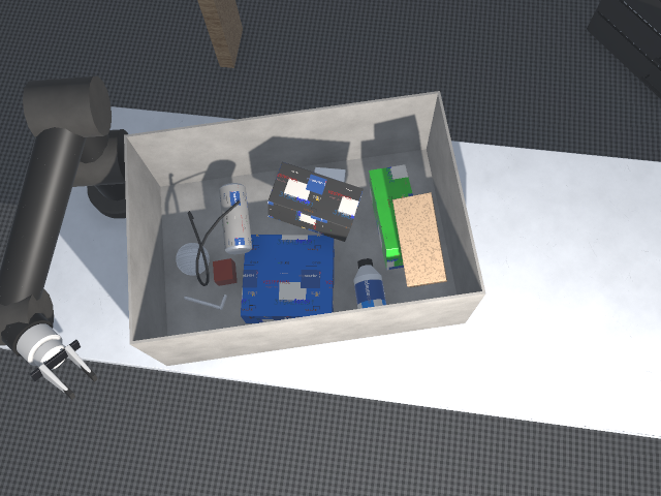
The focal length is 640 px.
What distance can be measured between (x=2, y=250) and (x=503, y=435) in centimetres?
188.5

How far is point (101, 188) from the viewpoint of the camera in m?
1.302

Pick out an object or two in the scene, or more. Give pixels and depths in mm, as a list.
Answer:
- block (224, 272): 1289 mm
- box (419, 240): 1081 mm
- can (235, 219): 1233 mm

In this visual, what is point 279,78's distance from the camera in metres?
2.547

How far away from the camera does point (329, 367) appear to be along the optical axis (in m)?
1.253

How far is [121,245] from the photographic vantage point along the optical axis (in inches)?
53.46

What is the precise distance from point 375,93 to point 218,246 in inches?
53.99

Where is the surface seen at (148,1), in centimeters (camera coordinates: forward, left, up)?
(270.3, 77.4, 104.6)

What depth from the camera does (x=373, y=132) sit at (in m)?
1.304

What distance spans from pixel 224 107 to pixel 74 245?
4.192ft

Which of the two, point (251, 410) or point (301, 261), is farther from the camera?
point (251, 410)

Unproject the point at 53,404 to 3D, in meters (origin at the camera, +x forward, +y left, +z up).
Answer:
(2.145, 0.934, -0.527)

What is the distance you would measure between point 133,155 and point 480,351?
0.775m

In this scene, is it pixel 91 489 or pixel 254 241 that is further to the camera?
pixel 91 489

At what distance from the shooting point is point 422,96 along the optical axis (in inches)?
47.31

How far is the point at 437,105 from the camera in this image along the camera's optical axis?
1.219m

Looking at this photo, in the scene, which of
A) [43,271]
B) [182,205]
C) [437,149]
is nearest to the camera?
[43,271]

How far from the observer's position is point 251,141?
49.96 inches
